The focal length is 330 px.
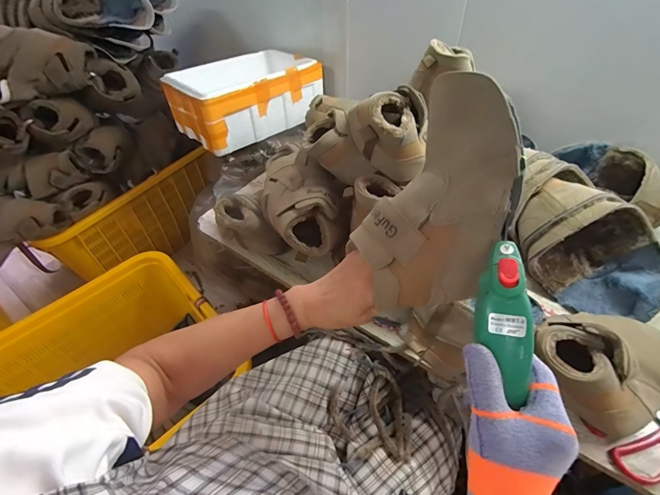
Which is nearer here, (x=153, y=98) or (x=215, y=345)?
(x=215, y=345)

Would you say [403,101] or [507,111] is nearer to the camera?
[507,111]

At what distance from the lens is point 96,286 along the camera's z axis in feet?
2.946

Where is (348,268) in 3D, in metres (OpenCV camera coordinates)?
(0.022, 0.024, 0.380)

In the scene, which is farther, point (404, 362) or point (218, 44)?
point (218, 44)

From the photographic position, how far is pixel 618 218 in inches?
23.57

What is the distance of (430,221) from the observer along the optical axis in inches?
12.36

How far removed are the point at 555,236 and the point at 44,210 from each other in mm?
1311

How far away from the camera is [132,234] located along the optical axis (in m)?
1.282

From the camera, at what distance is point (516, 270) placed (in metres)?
0.253

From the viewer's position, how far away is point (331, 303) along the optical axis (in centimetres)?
37.1

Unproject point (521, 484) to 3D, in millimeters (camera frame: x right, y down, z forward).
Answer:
(136, 168, 233)

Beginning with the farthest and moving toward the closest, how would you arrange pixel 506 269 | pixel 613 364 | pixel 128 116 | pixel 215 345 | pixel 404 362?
pixel 128 116, pixel 404 362, pixel 613 364, pixel 215 345, pixel 506 269

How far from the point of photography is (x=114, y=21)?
0.926m

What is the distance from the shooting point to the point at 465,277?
0.993 ft

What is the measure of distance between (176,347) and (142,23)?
983mm

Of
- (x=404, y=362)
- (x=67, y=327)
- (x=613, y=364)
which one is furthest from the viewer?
(x=67, y=327)

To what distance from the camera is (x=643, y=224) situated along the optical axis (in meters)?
0.574

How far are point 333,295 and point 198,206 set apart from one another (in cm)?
91.6

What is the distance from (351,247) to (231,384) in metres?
0.344

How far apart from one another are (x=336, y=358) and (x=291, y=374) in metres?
0.082

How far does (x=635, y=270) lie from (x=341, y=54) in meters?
0.908

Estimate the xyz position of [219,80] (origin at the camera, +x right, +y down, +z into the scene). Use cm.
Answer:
(-36.5, -55.5, 109.1)
